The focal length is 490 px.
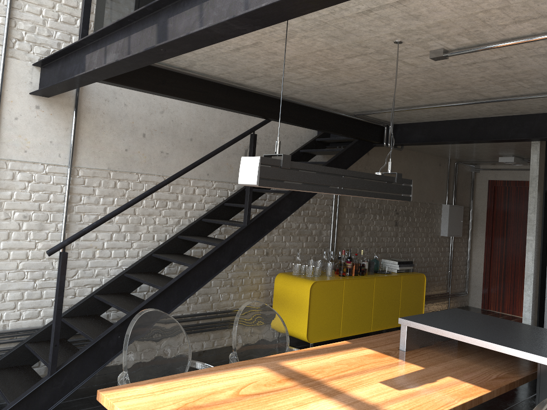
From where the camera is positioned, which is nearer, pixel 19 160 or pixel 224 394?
pixel 224 394

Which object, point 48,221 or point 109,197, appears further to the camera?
point 109,197

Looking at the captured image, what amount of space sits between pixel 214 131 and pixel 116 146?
1.06m

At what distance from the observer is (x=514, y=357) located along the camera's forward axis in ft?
10.1

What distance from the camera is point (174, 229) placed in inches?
190

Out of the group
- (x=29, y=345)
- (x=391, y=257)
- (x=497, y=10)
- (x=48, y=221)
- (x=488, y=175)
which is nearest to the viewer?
(x=497, y=10)

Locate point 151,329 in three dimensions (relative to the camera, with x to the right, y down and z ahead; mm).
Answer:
(-632, 646, 2624)

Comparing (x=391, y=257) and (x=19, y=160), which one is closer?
(x=19, y=160)

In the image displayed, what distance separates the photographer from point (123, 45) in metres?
2.75

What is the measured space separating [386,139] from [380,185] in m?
2.93

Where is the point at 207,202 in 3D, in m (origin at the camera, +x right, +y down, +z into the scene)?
(-0.67, -0.02, 5.05)

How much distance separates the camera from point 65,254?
3.23 meters

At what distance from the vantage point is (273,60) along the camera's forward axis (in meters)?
3.16

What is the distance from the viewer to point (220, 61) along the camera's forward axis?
329 cm

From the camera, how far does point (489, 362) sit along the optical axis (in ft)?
9.64

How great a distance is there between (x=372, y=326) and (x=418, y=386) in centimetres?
352

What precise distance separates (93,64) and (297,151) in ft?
9.33

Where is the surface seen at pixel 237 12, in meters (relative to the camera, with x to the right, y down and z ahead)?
(-0.14, -0.77, 1.94)

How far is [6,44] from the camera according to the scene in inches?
146

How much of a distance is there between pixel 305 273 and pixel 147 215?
1917mm

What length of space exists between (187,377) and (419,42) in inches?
80.7

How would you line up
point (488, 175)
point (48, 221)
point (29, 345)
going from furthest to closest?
1. point (488, 175)
2. point (48, 221)
3. point (29, 345)

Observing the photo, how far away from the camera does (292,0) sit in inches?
64.7
